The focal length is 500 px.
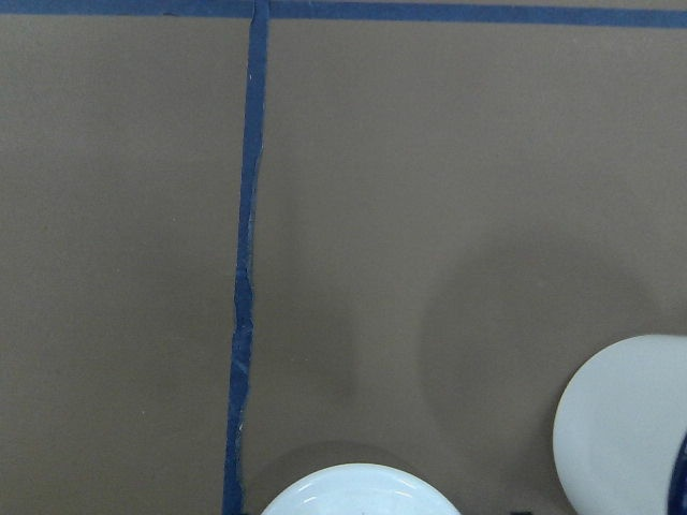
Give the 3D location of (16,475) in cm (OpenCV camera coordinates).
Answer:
(-15.7, 10.4, 23.7)

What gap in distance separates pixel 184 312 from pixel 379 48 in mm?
165

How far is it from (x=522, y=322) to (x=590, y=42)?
14.7cm

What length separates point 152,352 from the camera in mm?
241

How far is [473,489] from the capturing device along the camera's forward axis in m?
0.234

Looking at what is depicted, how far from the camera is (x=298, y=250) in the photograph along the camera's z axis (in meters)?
0.245

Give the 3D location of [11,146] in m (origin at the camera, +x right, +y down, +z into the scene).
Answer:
(-0.168, -0.057, 0.251)

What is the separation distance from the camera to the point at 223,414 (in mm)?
238

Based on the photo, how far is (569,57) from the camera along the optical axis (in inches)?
9.90

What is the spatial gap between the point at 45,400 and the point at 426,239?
201mm

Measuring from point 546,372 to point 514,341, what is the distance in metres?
0.021

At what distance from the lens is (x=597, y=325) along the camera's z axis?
0.240 meters

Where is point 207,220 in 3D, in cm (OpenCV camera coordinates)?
(-6.7, -1.9, 24.7)

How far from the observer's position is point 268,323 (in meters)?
0.242

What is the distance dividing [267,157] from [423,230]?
0.086 m

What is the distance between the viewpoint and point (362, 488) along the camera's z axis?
226 millimetres

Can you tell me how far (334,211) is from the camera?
246 millimetres

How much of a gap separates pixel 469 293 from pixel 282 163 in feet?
0.368
